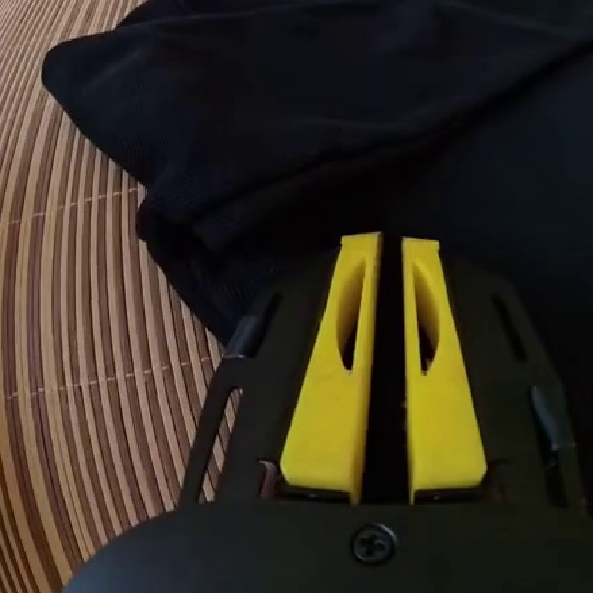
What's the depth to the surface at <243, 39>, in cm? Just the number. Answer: 24
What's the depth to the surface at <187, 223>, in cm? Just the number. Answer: 19
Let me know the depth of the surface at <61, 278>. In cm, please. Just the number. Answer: 20
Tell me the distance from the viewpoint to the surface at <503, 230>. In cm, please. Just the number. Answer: 20
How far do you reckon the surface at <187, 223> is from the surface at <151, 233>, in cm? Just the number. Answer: 2
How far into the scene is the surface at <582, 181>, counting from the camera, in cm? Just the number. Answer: 20
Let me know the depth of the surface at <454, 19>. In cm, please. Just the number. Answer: 26
